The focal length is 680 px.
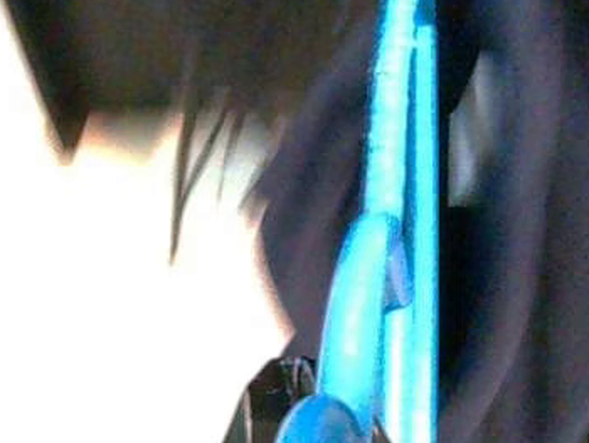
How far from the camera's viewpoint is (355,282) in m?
0.113

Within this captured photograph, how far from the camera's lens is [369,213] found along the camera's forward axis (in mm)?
130

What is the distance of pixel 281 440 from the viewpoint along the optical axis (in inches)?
2.96

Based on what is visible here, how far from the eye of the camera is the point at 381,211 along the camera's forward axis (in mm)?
136
